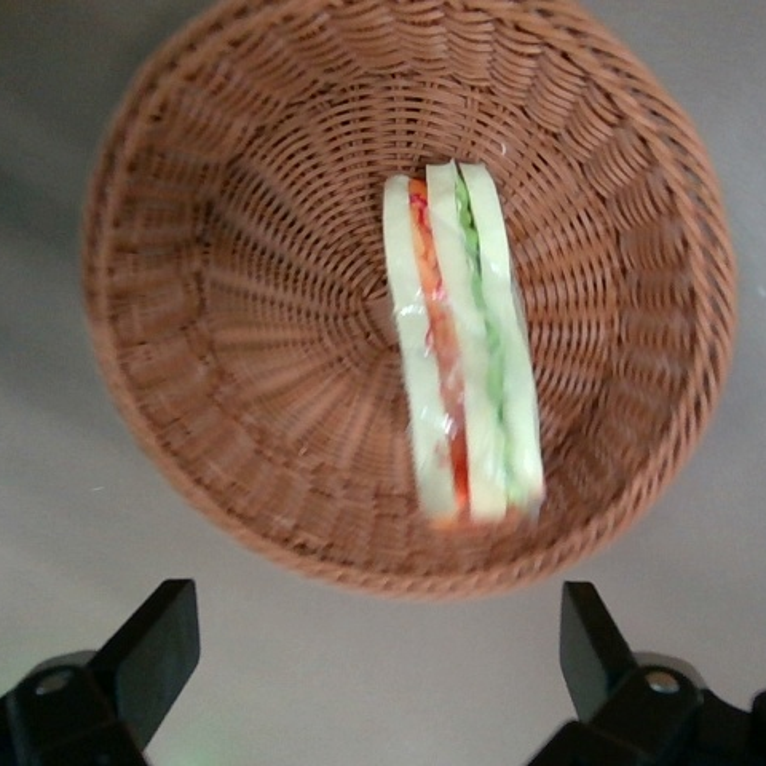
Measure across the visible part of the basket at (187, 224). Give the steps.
Real size ≈ 28.9 cm
Edges: (86, 298), (734, 298)
Size in the image = 734 − 86 = 648 px
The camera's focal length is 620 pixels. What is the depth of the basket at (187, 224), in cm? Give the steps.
Distance = focal length × real size / size in the image = 620 × 28.9 / 648 = 27.7 cm
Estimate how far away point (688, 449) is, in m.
0.277
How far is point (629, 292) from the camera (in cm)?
29.6
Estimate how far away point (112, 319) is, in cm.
29.5
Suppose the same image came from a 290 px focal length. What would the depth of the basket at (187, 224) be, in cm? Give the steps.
Distance = focal length × real size / size in the image = 290 × 28.9 / 648 = 12.9 cm
